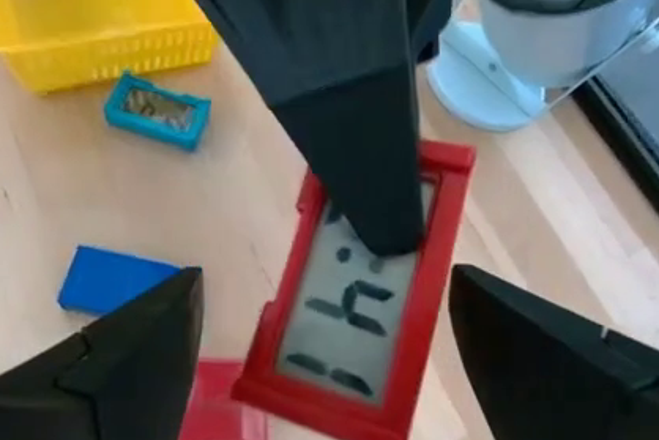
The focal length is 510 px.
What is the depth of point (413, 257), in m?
0.098
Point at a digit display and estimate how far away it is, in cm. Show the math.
Position in the image: (145, 103)
Edge pixels: (127, 96), (189, 119)
Apparent size = sqrt((189 - 127)^2 + (119 - 96)^2) = 66 px
Physical size ≈ 4.3 cm
Distance from the camera = focal length * physical size / apparent size = 510 * 4.3 / 66 = 33.2 cm
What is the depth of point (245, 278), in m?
0.313
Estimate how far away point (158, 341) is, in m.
0.078
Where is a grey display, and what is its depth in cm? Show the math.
Position in the image: (338, 347)
Edge pixels: (327, 386), (369, 251)
Apparent size = sqrt((369 - 327)^2 + (386 - 251)^2) = 141 px
Physical size ≈ 2.7 cm
Distance from the camera = focal length * physical size / apparent size = 510 * 2.7 / 141 = 9.8 cm
